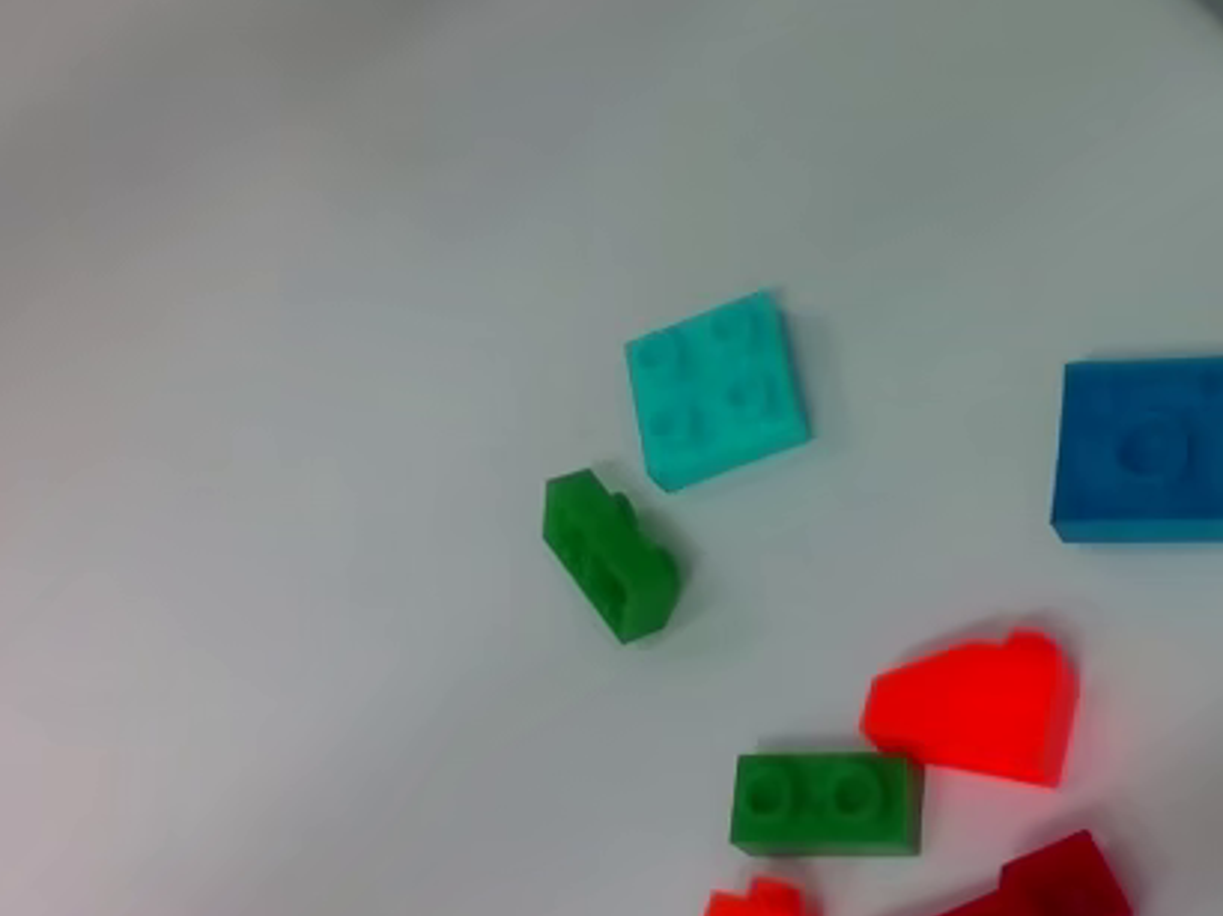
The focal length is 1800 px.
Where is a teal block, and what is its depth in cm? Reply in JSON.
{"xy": [711, 389], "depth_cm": 35.2}
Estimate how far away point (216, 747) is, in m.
0.365
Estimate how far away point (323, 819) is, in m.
0.349
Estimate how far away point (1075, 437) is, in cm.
31.9
